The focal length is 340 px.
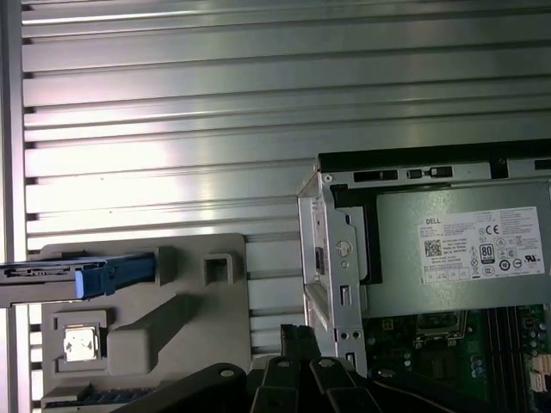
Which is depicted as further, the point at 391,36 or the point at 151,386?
the point at 391,36

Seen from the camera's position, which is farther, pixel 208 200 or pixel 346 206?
pixel 208 200

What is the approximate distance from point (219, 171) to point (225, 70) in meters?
0.114

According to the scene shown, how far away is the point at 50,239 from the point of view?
0.366 m

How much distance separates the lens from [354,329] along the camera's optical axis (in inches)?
7.62

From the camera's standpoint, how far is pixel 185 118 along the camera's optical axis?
1.233 ft

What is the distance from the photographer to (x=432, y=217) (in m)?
0.212

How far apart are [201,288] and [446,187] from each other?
0.256 meters

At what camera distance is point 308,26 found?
38.3 cm

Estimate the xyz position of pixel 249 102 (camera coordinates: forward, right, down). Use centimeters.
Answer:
(37.7, -2.9, -12.0)

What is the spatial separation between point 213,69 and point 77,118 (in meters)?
0.160

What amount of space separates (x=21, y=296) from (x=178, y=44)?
0.299 m

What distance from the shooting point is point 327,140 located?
1.233ft

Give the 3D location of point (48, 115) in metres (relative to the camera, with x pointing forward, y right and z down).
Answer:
(0.374, -0.252, -0.106)

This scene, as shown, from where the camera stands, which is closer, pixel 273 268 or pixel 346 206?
pixel 346 206

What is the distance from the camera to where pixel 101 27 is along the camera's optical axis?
1.249 feet

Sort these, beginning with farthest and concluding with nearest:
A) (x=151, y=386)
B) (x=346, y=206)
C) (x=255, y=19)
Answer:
(x=255, y=19) → (x=151, y=386) → (x=346, y=206)

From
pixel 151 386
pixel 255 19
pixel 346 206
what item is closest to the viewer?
pixel 346 206

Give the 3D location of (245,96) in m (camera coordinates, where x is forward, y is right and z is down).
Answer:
(0.378, -0.033, -0.127)

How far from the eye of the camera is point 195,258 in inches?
14.25

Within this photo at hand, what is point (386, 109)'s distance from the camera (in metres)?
0.379

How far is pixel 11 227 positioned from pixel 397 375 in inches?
16.56
